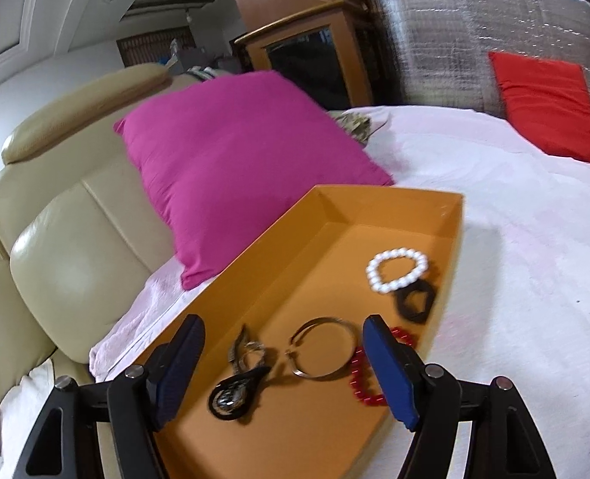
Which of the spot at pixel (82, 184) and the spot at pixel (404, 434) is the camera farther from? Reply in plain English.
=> The spot at pixel (82, 184), I'd say.
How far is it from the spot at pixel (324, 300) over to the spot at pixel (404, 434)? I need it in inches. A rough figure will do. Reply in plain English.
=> Approximately 6 in.
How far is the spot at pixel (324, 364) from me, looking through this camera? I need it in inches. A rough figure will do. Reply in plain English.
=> Roughly 8 in from the viewpoint.
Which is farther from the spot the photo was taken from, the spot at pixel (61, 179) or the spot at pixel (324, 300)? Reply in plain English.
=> The farther one is the spot at pixel (61, 179).
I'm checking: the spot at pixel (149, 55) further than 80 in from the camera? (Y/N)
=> Y
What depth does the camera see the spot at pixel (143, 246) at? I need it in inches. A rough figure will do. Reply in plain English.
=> The depth is 15 in.
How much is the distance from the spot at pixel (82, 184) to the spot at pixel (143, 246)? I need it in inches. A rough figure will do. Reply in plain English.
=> It comes to 7 in.
